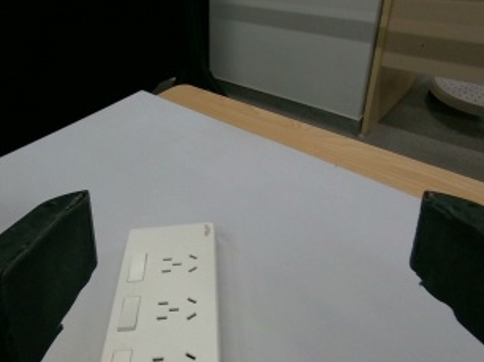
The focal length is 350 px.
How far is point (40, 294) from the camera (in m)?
0.069
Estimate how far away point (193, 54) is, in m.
1.604
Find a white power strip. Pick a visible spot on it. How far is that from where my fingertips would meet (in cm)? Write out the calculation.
Where the fingertips would meet: at (248, 200), depth ≈ 11.2 cm
White power strip: at (162, 335), depth ≈ 25.3 cm
Ahead = object depth − fingertip depth = 25.3 − 11.2 = 14.1 cm
Right of the fingertips ≈ -5.2 cm
Down from the fingertips ≈ 10.9 cm
Total distance = √(ahead² + right² + down²) = √(14.1² + (-5.2)² + 10.9²) = 18.6 cm
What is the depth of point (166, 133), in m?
0.528
